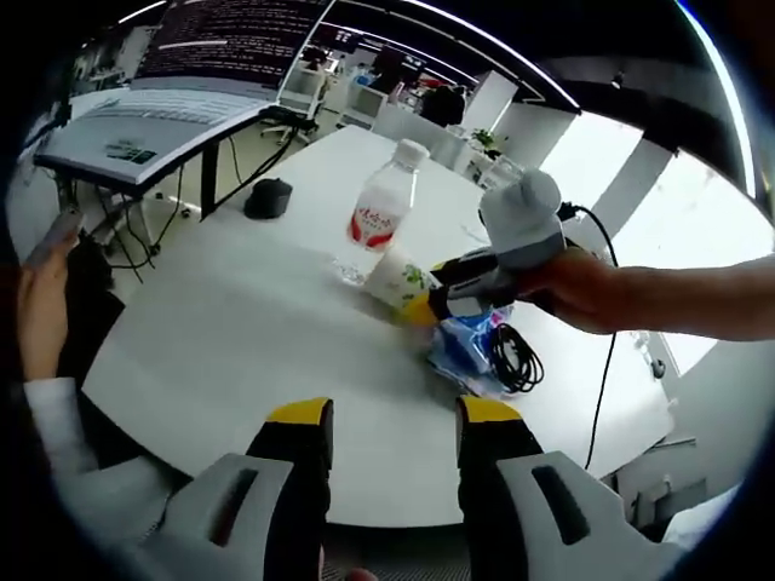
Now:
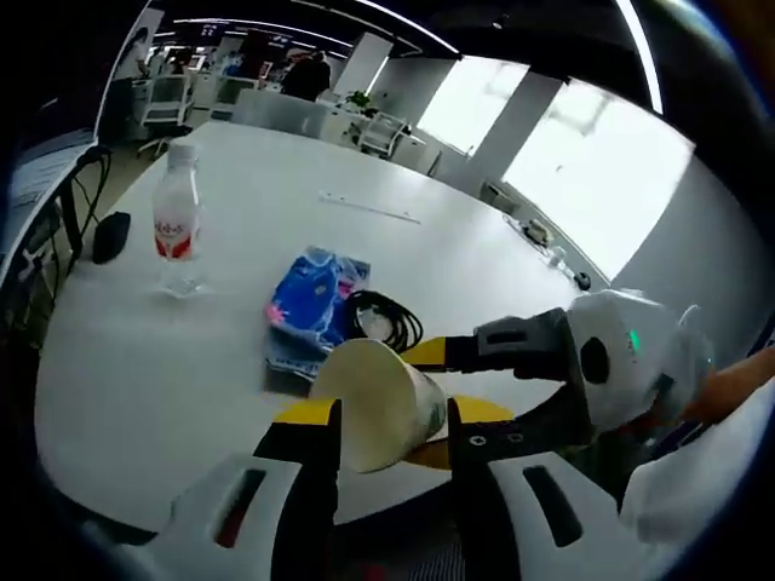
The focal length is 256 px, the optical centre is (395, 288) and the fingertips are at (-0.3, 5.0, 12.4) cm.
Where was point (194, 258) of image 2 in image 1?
[384, 252]
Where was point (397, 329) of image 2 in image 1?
[523, 367]
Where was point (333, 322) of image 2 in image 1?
[484, 346]
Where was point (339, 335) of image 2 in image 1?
[487, 359]
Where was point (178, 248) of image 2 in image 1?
[375, 239]
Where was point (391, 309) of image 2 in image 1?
[524, 348]
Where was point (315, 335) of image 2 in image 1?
[477, 355]
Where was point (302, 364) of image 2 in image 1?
[460, 376]
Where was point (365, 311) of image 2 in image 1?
[506, 344]
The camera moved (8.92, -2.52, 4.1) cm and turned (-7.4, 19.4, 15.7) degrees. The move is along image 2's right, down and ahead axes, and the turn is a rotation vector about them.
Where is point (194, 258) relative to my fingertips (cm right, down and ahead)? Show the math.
Match in image 1: (384, 252)
Lens distortion: too large to triangulate
Depth by eye ~ 19.8 cm
Right of the camera ~ -20.2 cm
Down from the camera ~ -3.0 cm
From the fingertips = (right, down, depth) - fingertips = (-20.2, -3.0, 19.8) - (-0.3, 5.0, 12.4) = (-19.9, -8.0, 7.4) cm
Would the fingertips close on that exact spot? no
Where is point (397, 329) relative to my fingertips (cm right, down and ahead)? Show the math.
Match in image 1: (523, 367)
Lens distortion: too large to triangulate
Depth by eye ~ 34.5 cm
Right of the camera ~ 0.4 cm
Down from the camera ~ 5.6 cm
From the fingertips = (right, down, depth) - fingertips = (0.4, 5.6, 34.5) - (-0.3, 5.0, 12.4) = (0.7, 0.6, 22.1) cm
Would the fingertips close on that exact spot? no
